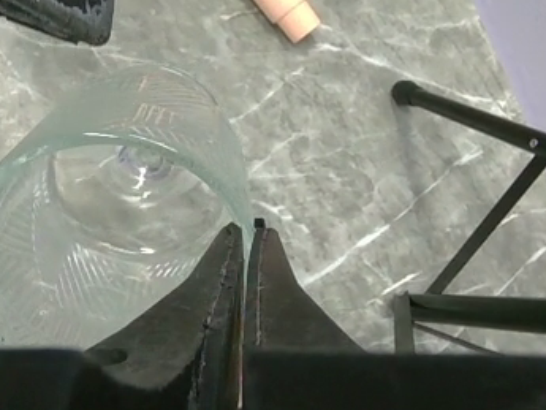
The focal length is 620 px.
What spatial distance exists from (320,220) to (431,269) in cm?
9.8

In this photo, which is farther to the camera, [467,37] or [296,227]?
[467,37]

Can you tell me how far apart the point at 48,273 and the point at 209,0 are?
1.004 ft

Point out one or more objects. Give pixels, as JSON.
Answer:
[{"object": "wine glass", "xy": [94, 208]}]

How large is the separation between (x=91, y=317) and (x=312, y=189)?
28.6 centimetres

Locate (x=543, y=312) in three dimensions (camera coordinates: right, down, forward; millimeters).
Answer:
(136, 54, 316)

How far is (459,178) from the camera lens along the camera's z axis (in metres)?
0.491

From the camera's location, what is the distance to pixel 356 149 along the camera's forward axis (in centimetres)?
45.9

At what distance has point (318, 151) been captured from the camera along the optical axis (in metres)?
0.447

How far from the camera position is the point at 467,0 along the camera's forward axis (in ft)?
1.700

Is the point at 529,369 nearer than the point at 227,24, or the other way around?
the point at 529,369

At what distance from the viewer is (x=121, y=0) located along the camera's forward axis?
40.5cm

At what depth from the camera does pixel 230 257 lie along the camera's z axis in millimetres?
121

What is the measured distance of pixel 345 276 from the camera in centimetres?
44.3

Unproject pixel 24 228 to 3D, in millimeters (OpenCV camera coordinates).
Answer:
(-67, 6, 167)

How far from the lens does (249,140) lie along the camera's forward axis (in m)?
0.428

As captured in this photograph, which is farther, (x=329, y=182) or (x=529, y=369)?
(x=329, y=182)

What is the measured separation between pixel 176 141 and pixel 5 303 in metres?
0.057
